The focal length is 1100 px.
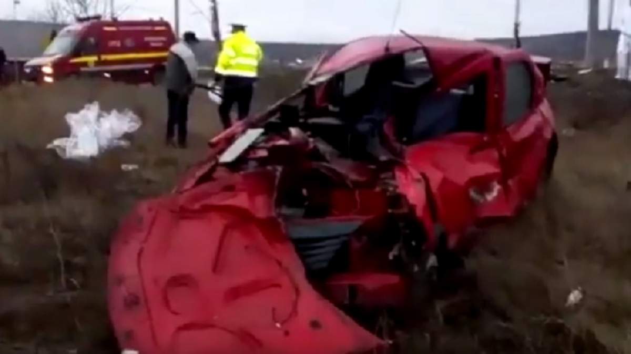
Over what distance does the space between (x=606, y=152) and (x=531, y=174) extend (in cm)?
548

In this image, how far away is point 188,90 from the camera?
42.7ft

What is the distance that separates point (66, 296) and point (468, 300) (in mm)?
2474

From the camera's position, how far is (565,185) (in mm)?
9422

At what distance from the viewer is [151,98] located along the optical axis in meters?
18.0

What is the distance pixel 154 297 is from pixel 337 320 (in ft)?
3.20

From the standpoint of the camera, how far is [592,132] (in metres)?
15.8

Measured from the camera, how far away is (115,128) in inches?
507

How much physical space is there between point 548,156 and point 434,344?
2.68m

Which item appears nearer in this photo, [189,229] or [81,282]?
[189,229]

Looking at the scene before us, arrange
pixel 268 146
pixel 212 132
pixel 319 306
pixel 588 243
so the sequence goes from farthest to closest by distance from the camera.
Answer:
pixel 212 132 → pixel 588 243 → pixel 268 146 → pixel 319 306

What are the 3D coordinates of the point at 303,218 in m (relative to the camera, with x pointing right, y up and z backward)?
(-0.07, -0.24, -6.39)

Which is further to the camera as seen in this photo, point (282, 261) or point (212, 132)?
point (212, 132)

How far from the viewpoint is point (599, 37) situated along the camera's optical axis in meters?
34.8

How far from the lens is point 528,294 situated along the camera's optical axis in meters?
6.73

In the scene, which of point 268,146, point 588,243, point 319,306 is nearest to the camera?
point 319,306

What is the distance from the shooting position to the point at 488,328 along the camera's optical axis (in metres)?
6.39

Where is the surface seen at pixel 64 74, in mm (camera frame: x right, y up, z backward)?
(-4856, 1987, -21406)

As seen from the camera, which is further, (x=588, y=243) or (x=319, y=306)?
(x=588, y=243)

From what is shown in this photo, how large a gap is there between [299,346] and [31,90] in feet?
42.2

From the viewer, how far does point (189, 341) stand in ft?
17.8

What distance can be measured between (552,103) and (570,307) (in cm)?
1215

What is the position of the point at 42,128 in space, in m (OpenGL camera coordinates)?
(-3.24, 0.58, -13.10)
